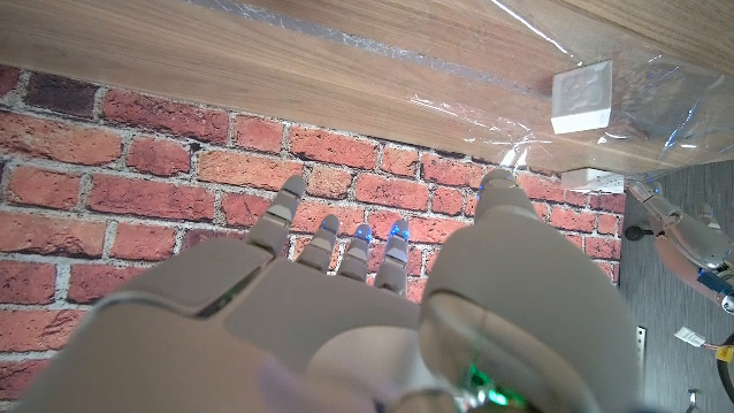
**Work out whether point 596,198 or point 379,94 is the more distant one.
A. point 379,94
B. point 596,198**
B

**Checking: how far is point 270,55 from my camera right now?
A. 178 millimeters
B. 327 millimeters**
B

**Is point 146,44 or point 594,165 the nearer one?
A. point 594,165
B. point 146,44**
B

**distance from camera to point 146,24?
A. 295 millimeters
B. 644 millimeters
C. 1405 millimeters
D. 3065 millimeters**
A

